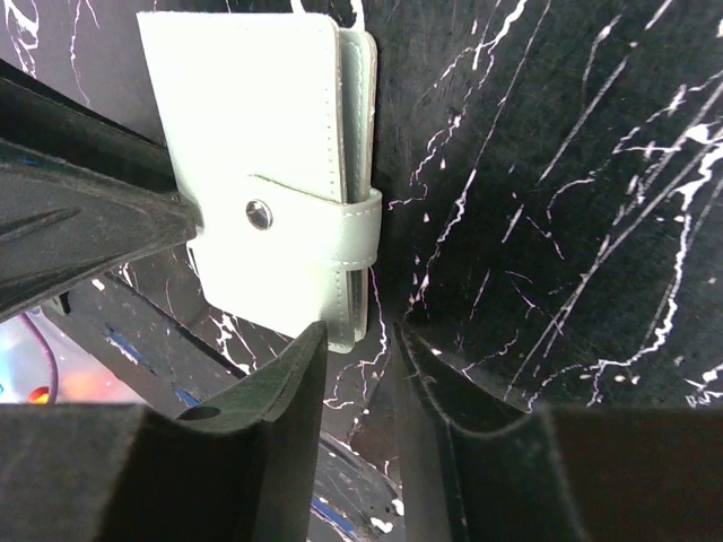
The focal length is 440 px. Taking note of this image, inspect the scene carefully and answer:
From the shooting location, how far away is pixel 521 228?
11.5 cm

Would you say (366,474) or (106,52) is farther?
(366,474)

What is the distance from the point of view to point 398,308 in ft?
0.50

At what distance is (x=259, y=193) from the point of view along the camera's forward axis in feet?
0.42

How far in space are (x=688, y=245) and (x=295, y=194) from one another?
0.10 m

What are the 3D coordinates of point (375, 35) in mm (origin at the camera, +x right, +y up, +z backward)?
(3, 60, -110)

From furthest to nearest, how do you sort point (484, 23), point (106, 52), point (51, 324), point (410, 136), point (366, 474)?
1. point (51, 324)
2. point (366, 474)
3. point (106, 52)
4. point (410, 136)
5. point (484, 23)

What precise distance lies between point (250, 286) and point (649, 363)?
0.402 feet

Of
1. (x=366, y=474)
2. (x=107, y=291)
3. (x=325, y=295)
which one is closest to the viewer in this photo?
(x=325, y=295)

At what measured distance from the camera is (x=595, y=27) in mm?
86

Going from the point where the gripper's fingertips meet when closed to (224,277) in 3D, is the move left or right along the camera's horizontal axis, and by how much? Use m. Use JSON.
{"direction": "left", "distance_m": 0.048}

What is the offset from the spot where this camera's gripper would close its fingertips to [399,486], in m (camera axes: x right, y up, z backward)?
(0.019, -0.081, -0.062)

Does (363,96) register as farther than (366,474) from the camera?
No

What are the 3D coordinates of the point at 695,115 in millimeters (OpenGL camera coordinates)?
(64, 31, -85)

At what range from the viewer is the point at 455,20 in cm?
9.9

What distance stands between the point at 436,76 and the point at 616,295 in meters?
0.07

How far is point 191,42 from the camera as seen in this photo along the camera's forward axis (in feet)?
0.39

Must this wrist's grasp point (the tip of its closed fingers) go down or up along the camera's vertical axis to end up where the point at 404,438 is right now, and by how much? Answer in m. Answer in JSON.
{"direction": "down", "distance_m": 0.019}

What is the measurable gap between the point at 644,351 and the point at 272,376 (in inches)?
3.68

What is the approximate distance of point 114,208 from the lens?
0.442 ft

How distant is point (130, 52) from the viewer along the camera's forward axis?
16.2 centimetres

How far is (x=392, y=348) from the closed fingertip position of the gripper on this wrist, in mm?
19

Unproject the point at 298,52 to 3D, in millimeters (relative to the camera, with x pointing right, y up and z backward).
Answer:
(-15, 53, -105)

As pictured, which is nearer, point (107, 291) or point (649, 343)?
point (649, 343)

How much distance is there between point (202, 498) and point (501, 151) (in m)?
0.10

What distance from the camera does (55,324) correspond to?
386 millimetres
